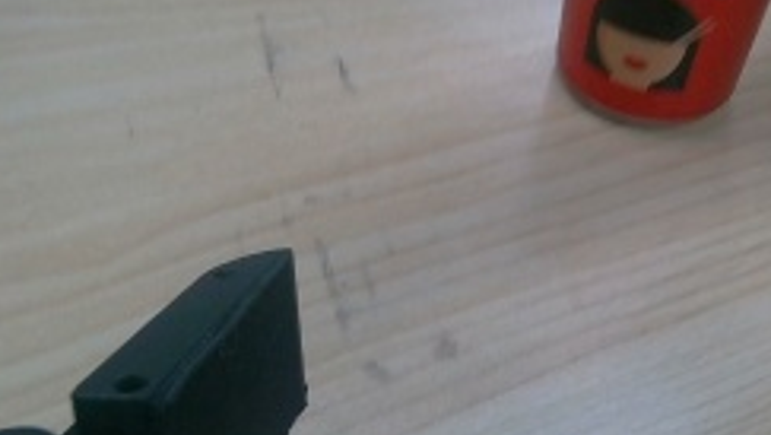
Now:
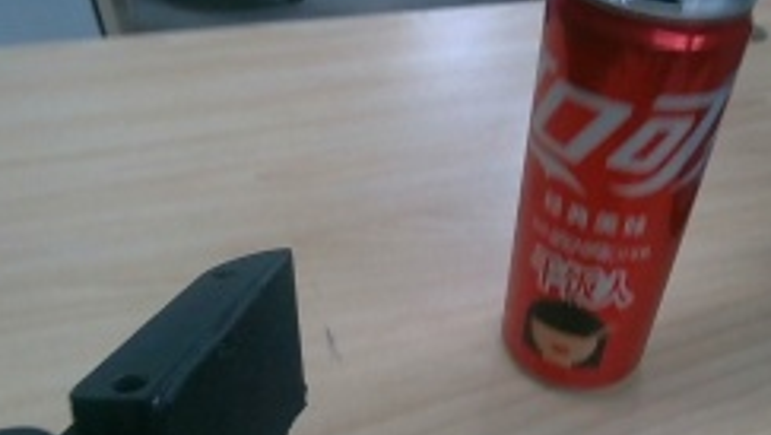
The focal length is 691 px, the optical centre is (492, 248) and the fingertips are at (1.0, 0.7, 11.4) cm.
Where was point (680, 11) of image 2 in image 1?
out of view
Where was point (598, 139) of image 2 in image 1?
out of view
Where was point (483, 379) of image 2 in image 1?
[534, 114]
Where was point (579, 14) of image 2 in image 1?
out of view
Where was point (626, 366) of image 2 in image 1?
[718, 92]
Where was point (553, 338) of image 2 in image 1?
[627, 47]
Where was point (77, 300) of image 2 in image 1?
[36, 29]
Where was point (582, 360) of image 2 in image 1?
[663, 78]
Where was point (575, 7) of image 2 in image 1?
out of view
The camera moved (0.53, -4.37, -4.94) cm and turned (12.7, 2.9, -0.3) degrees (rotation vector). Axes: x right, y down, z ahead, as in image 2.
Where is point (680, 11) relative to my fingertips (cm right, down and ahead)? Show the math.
In image 1: out of view, so can't triangulate
Depth ≈ 17.2 cm
Right of the camera = (x - centre x) · depth / focal length = (680 - 492) · 17.2 / 691 = 4.7 cm
Down from the camera = (y - centre y) · depth / focal length = (11 - 248) · 17.2 / 691 = -5.9 cm
Offset = (right, down, depth) - fingertips = (4.7, -5.9, 17.2) - (1.0, 0.7, 11.4) = (3.7, -6.6, 5.8) cm
If I closed now, would that point be between the fingertips? no
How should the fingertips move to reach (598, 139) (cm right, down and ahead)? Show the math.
In image 1: out of view, so can't triangulate
Depth ≈ 19.1 cm
Right of the camera = (x - centre x) · depth / focal length = (598 - 492) · 19.1 / 691 = 2.9 cm
Down from the camera = (y - centre y) · depth / focal length = (139 - 248) · 19.1 / 691 = -3.0 cm
Offset = (right, down, depth) - fingertips = (2.9, -3.0, 19.1) - (1.0, 0.7, 11.4) = (1.9, -3.7, 7.7) cm
If I closed now, would that point be between the fingertips? no
